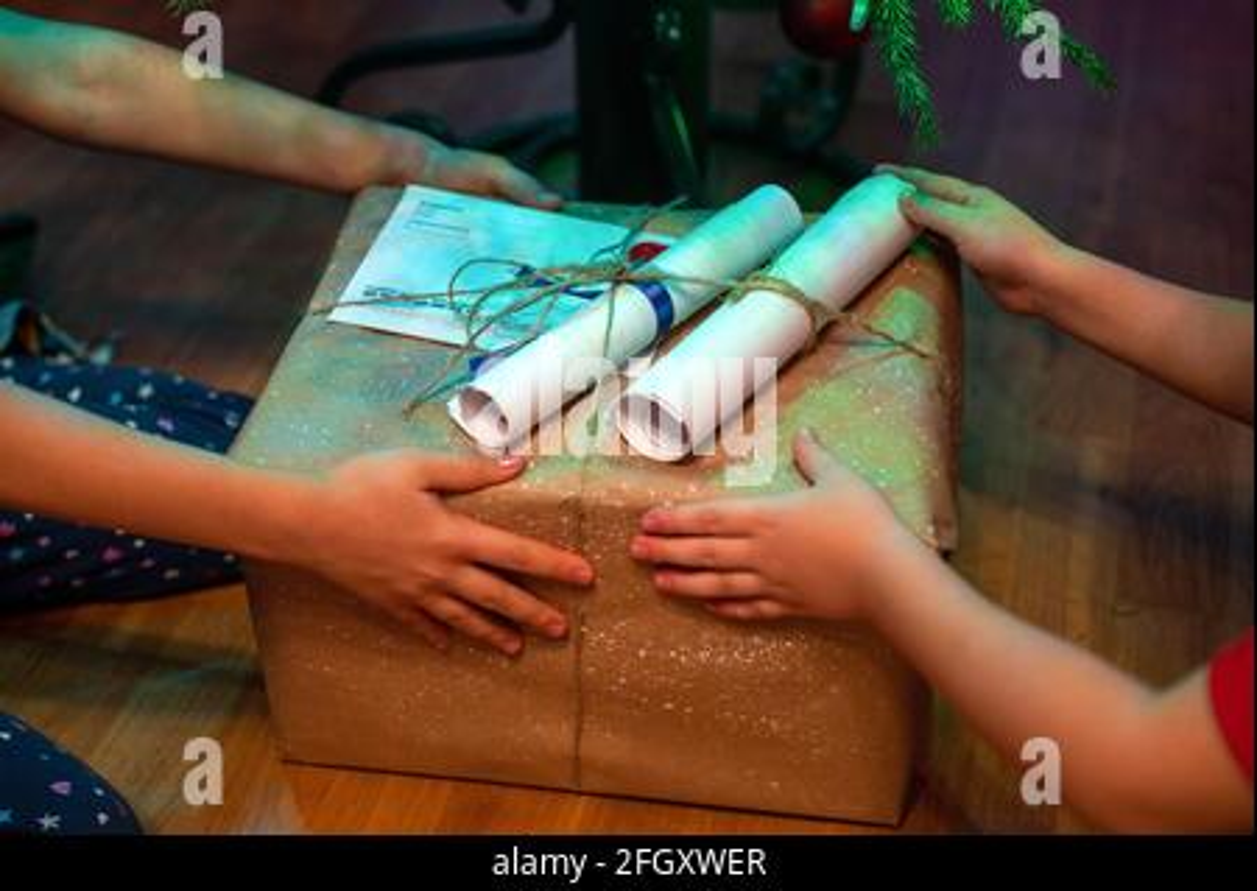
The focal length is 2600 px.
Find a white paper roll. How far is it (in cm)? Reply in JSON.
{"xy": [629, 322], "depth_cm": 150.8}
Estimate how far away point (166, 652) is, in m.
1.743
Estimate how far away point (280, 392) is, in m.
1.524
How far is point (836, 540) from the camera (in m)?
1.401
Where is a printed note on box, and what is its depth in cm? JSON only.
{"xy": [456, 244], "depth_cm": 163.0}
